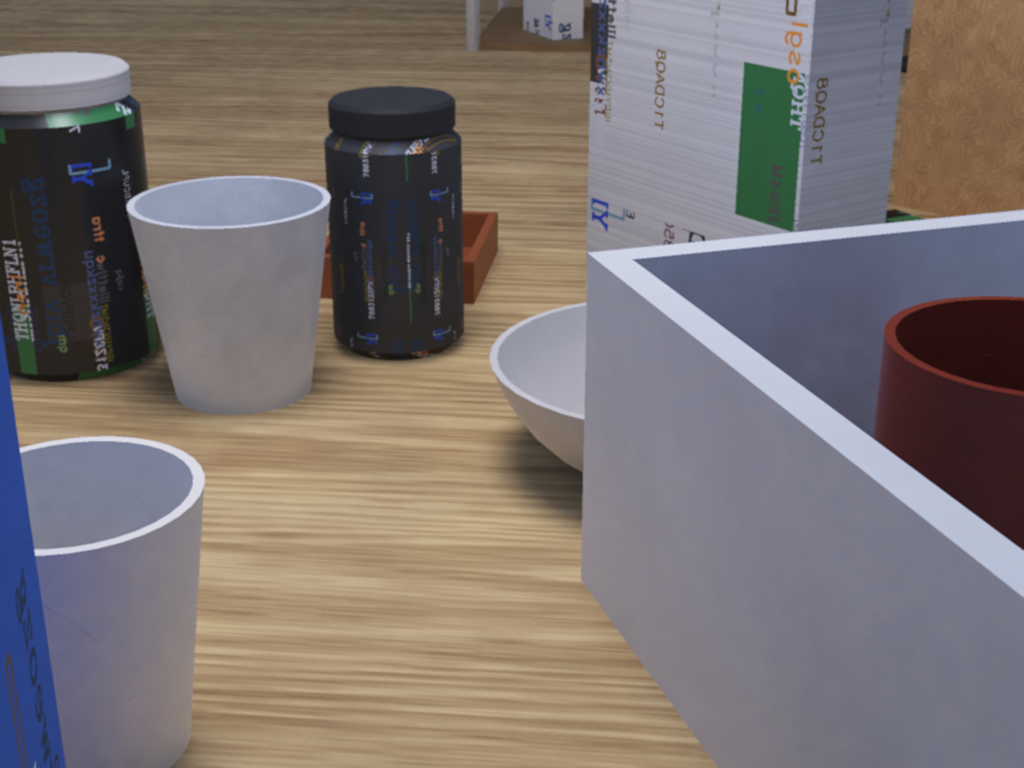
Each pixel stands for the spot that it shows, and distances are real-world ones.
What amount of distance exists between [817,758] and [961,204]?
25.85 inches

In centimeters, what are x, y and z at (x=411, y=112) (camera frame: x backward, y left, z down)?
(-65.1, 4.6, -12.4)

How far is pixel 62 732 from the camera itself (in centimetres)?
38.2

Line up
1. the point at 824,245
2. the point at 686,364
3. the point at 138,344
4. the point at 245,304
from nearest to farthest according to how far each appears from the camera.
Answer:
1. the point at 686,364
2. the point at 824,245
3. the point at 245,304
4. the point at 138,344

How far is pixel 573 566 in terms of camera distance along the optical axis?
0.512 metres

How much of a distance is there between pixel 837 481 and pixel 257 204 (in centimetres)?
41.5

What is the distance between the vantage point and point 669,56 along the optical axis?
0.695 metres

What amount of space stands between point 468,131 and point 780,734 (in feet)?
2.861

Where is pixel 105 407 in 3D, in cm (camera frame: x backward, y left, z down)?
(-64.5, 18.4, 1.1)

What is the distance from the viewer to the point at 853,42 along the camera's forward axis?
0.633m

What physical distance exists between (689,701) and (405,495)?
179 millimetres

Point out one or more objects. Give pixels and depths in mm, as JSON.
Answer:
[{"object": "jar", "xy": [395, 221], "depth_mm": 666}]

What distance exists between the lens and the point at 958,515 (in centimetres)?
29.0

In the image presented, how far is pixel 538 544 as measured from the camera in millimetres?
527

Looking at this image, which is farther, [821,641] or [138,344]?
[138,344]

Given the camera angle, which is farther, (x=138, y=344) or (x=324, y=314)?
(x=324, y=314)

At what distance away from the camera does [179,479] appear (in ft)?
1.333

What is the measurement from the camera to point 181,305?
614mm
